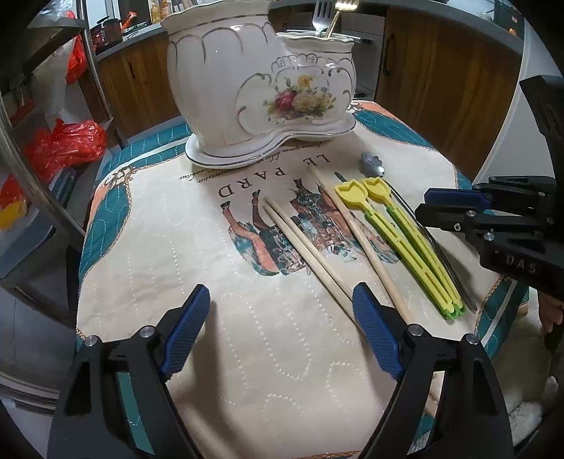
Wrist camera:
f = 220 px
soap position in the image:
Soap not found.
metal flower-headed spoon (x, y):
(370, 164)
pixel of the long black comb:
Not visible.
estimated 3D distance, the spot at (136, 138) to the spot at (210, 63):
1.575 metres.
